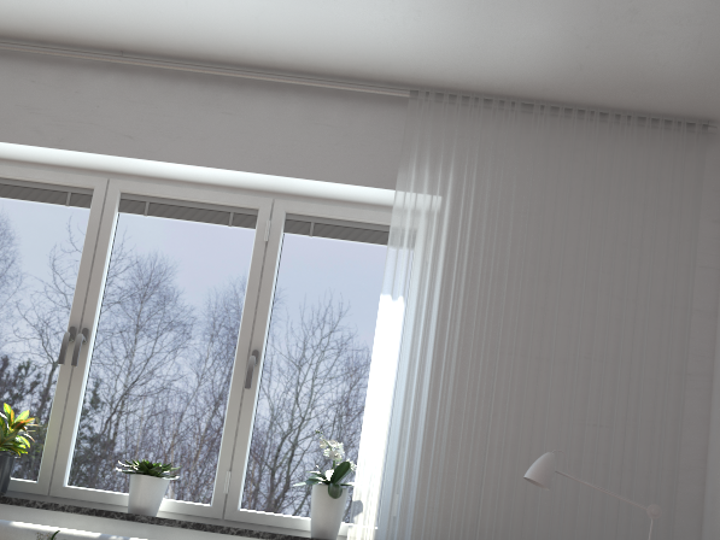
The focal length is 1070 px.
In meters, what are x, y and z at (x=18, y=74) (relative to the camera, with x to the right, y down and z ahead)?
(-1.51, -0.86, 4.84)

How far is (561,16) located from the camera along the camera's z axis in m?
3.98

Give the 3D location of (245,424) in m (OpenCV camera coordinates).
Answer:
(-0.50, 0.67, 4.60)

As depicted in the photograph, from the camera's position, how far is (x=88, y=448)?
4.63 metres

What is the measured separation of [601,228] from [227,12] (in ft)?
5.75

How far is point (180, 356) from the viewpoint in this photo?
15.5 ft

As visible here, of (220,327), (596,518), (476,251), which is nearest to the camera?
(596,518)

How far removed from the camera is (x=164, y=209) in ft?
16.1

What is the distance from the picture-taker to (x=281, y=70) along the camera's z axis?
4.75 meters

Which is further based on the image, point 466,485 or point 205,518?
point 205,518

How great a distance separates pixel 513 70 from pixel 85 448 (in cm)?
243

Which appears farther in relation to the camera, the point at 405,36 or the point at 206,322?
the point at 206,322

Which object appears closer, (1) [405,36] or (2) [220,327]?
(1) [405,36]

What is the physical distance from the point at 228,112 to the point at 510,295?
1478mm

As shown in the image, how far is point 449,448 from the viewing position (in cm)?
427

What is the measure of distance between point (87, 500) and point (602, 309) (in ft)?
7.63

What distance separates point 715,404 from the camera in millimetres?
4297

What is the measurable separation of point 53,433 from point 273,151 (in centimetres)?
155

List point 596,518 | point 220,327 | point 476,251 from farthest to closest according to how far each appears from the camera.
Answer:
1. point 220,327
2. point 476,251
3. point 596,518

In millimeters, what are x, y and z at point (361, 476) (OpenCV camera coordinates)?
(5, 834, 4263)

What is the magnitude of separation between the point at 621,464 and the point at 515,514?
47 centimetres

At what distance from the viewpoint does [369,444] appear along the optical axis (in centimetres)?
429

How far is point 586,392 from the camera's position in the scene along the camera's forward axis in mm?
4305
